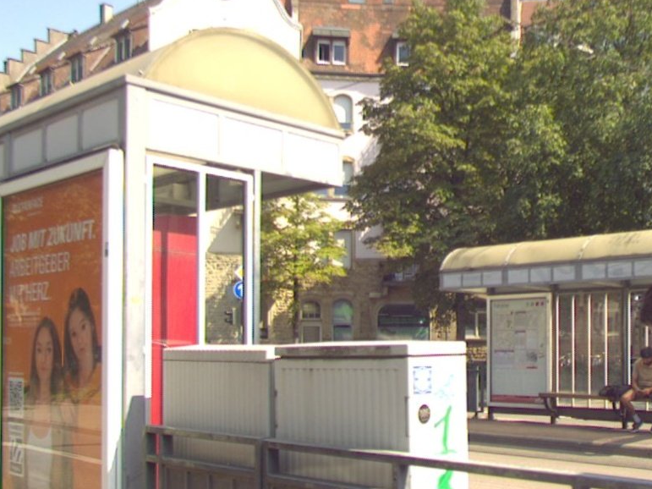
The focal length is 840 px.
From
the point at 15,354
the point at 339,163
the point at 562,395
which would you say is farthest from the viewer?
the point at 562,395

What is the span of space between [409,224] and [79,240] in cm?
2344

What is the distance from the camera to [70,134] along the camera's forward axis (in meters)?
4.59

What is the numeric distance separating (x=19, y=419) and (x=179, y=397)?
0.89 meters

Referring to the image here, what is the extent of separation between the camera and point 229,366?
3.56 m

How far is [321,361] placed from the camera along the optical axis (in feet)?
10.3

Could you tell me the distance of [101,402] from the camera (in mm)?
3969

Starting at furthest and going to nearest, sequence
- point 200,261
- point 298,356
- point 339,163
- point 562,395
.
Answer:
point 562,395 → point 339,163 → point 200,261 → point 298,356

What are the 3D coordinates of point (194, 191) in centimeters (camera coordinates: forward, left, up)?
(438, 65, 25)

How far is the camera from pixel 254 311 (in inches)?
178

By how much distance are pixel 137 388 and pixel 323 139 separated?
179 centimetres

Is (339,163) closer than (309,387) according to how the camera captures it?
No

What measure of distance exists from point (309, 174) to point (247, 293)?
2.55ft

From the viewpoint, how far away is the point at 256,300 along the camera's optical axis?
4.54 metres

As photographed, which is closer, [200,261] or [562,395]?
[200,261]

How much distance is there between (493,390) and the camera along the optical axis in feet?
46.2

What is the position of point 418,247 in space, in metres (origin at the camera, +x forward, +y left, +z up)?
(26.97, -2.97, -0.10)

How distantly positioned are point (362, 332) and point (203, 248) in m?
1.48

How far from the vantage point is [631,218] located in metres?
22.5

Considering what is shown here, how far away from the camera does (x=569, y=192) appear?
81.9 feet

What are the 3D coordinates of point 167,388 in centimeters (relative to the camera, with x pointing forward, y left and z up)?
(390, 71, -64)

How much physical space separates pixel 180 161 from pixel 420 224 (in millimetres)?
23925

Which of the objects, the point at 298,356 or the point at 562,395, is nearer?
the point at 298,356
